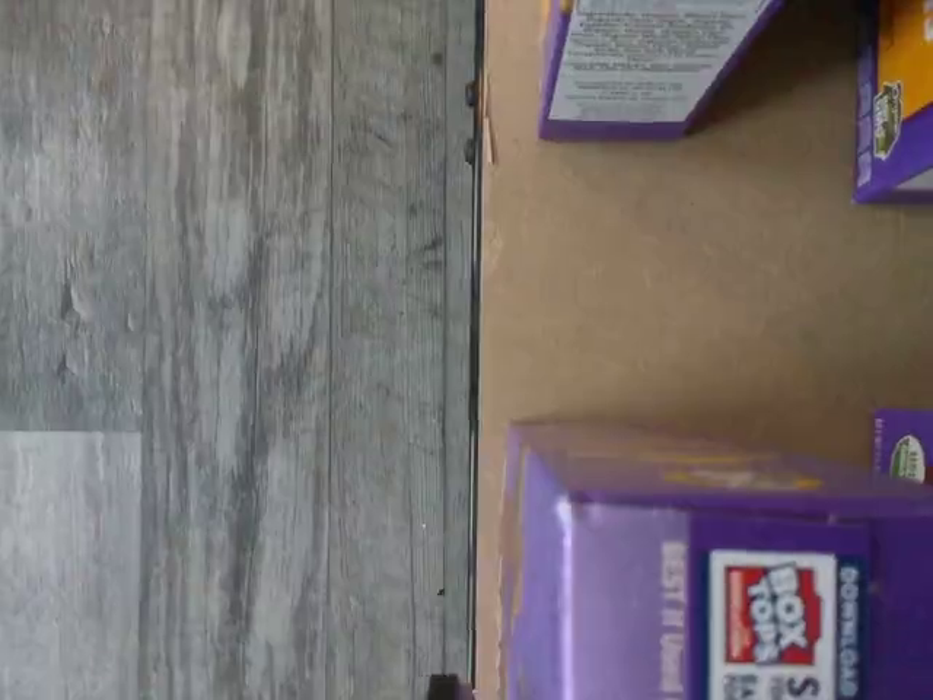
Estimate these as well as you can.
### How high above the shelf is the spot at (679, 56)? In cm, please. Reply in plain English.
It's 7.4 cm up.

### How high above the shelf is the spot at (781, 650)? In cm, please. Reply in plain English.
Its height is 20.4 cm.

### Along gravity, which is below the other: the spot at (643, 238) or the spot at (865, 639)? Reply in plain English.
It's the spot at (643, 238).

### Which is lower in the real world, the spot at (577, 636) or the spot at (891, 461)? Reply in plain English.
It's the spot at (891, 461).

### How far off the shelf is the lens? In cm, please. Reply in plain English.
It's 29.3 cm up.

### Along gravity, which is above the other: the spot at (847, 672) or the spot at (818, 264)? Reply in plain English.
It's the spot at (847, 672).

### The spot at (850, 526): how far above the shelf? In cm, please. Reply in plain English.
It's 20.3 cm up.

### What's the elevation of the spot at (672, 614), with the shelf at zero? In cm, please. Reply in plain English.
It's 20.4 cm up.

